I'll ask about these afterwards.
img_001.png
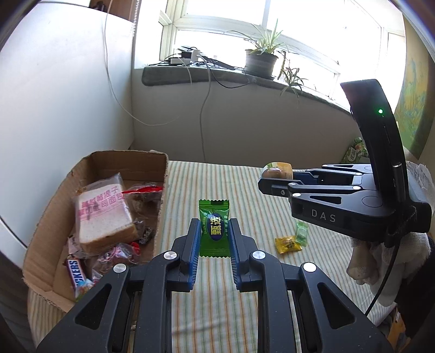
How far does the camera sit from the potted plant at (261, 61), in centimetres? Approx. 51.8 centimetres
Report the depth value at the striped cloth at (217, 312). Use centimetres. Approx. 14.8 centimetres
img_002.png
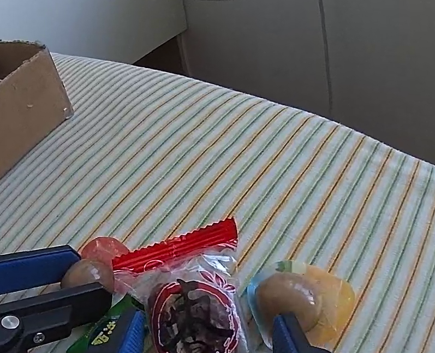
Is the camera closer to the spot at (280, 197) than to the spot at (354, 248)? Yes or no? No
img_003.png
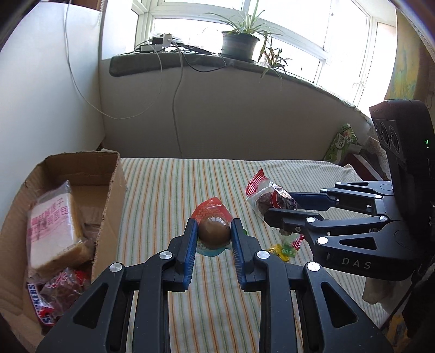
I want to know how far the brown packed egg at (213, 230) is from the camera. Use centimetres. Approx. 11.3 centimetres
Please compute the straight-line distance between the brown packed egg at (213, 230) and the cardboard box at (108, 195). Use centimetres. Approx. 11.4 centimetres
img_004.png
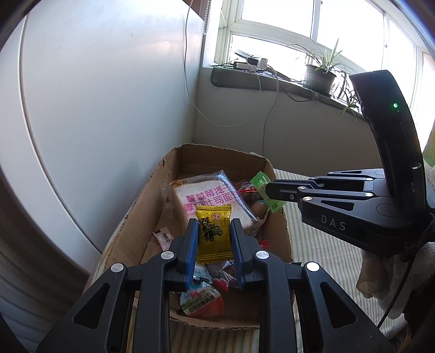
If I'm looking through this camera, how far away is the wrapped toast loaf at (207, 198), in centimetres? Approx. 21.3 centimetres
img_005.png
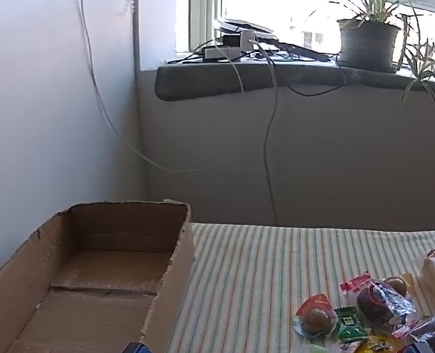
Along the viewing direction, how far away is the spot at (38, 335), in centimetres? Approx. 27.4 centimetres
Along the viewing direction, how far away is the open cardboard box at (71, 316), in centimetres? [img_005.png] Approx. 29.6 centimetres
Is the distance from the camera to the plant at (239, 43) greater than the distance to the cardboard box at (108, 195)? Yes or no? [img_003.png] Yes
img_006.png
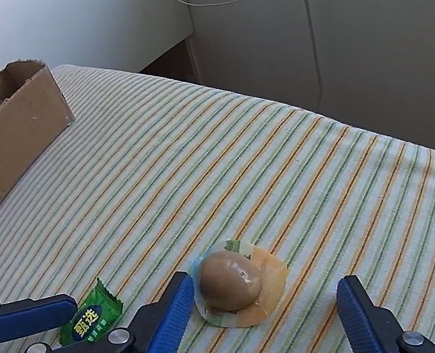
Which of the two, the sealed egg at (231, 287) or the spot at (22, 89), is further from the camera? The spot at (22, 89)
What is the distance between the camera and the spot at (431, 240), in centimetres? Approx. 11.5 centimetres
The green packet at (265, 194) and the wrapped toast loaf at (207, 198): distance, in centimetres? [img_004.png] Approx. 7.5 centimetres
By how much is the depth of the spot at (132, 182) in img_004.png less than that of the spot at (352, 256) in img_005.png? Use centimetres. 8.7 centimetres
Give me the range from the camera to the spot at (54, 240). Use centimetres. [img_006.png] Approx. 16.9 centimetres
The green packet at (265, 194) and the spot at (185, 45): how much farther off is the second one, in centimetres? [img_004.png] Approx. 16.3 centimetres
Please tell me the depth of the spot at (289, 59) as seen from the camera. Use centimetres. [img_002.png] Approx. 56.8 centimetres
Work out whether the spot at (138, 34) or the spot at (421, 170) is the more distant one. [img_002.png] The spot at (138, 34)
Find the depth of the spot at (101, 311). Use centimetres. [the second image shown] Approx. 13.1 centimetres
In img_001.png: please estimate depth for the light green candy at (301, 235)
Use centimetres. Approx. 24.6 centimetres
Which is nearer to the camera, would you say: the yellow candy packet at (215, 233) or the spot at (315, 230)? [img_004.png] The yellow candy packet at (215, 233)
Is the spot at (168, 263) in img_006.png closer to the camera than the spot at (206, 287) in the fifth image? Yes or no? Yes
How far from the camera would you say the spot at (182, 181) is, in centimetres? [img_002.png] Approx. 18.9 centimetres
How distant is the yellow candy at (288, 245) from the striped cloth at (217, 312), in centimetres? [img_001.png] Approx. 14.4 centimetres
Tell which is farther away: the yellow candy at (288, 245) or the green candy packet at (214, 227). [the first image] The yellow candy
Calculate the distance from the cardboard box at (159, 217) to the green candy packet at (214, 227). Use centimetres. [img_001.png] Approx. 7.9 centimetres
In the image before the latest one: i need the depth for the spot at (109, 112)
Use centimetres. Approx. 64.1 centimetres
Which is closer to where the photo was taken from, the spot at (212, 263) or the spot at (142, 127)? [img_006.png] The spot at (212, 263)
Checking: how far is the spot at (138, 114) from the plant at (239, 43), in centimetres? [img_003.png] Approx. 45.2 centimetres
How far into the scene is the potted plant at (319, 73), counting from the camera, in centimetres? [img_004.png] Approx. 47.7 centimetres
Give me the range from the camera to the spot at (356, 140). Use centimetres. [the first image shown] Approx. 72.0 centimetres
